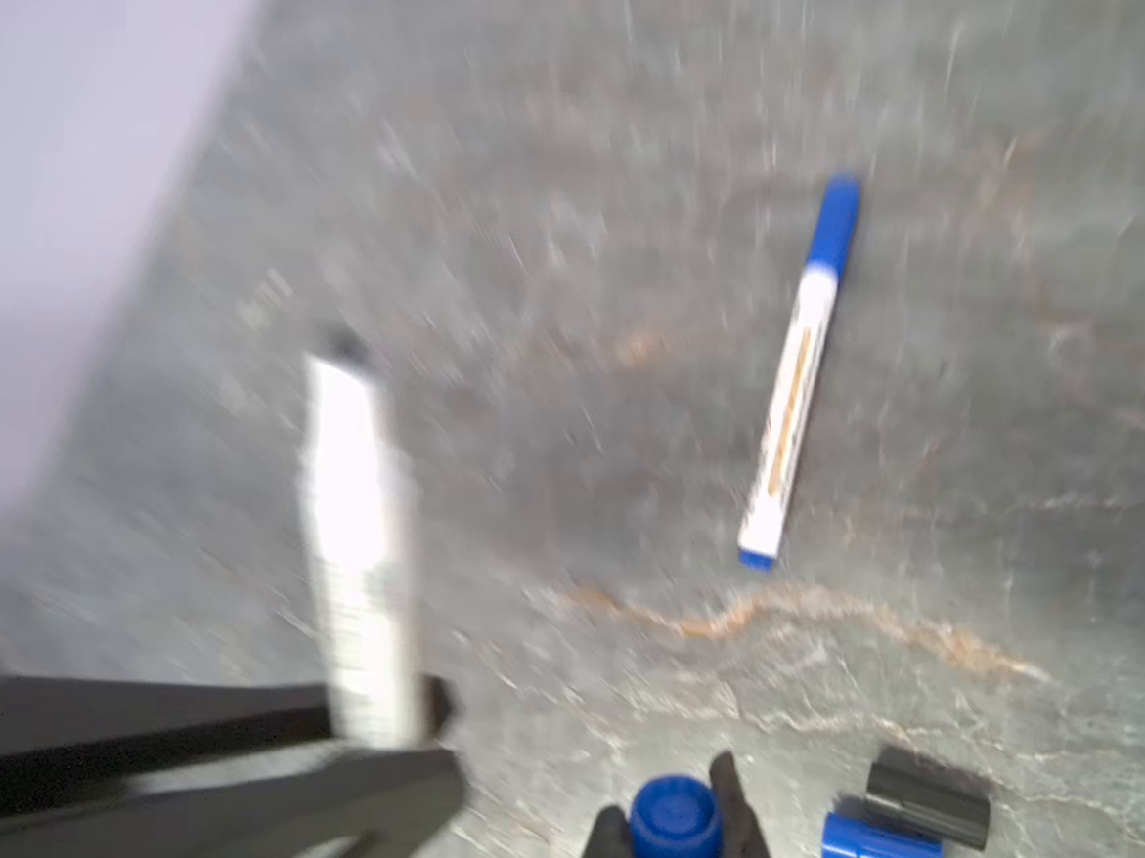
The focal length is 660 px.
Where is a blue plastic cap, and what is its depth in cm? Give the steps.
Position in the image: (837, 219)
Edges: (825, 267), (847, 175)
Apparent size = sqrt((847 - 825)^2 + (267 - 175)^2) = 95 px
Actual size ≈ 3.5 cm
Distance from the camera = focal length * actual size / apparent size = 660 * 3.5 / 95 = 24.3 cm
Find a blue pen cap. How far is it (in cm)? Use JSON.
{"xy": [674, 805], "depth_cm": 9.0}
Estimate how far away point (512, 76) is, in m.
0.349
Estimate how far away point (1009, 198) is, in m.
0.230
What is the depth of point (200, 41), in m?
0.468
